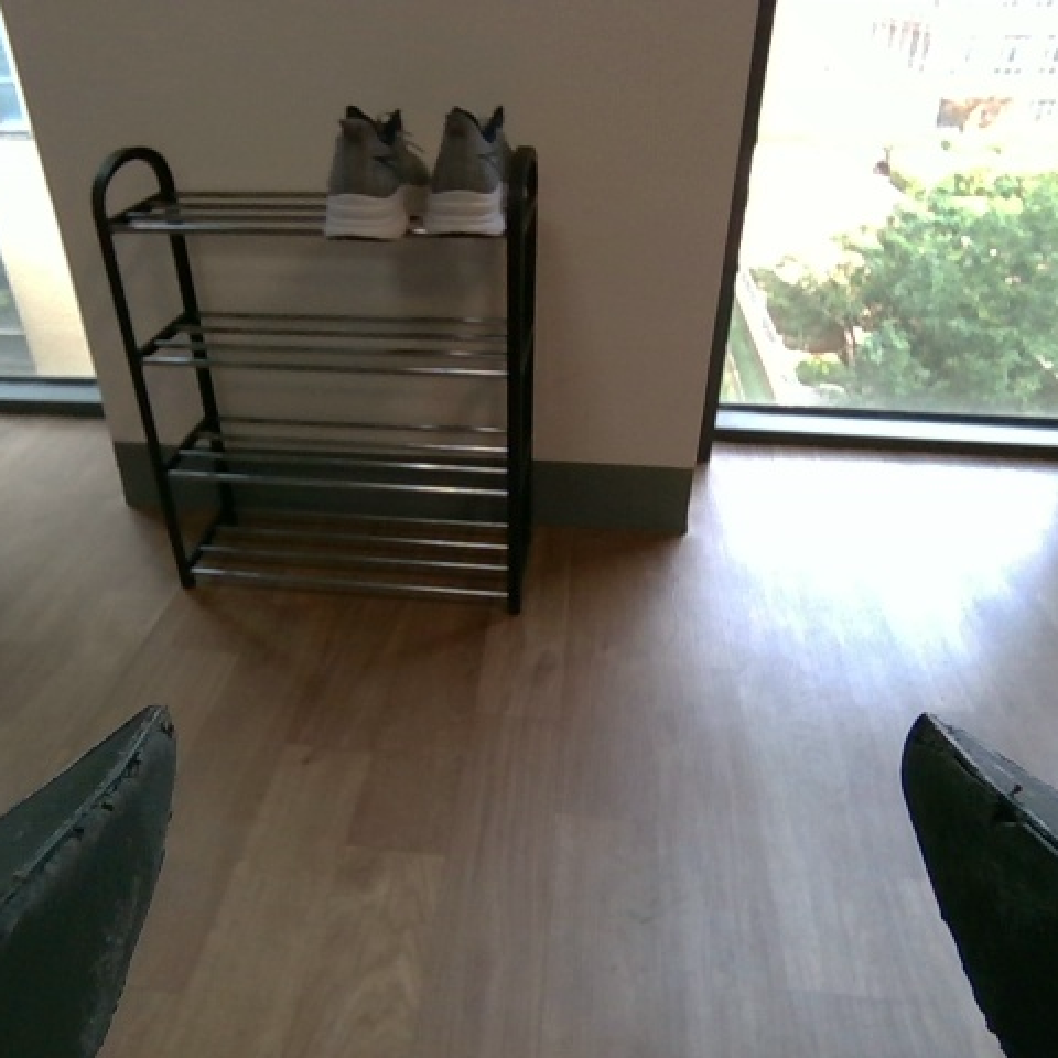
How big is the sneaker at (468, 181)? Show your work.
Real size ≈ 11.5 cm
Edge pixels: (464, 233), (474, 116)
Apparent size = √((474 - 464)² + (233 - 116)²) = 117 px
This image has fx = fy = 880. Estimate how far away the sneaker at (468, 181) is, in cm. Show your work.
Depth = focal length · real size / apparent size = 880 · 11.5 / 117 = 86.5 cm
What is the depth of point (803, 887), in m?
0.80
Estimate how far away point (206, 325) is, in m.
1.22
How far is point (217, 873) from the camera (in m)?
0.81
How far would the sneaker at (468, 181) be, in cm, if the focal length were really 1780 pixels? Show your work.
Depth = focal length · real size / apparent size = 1780 · 11.5 / 117 = 175.0 cm
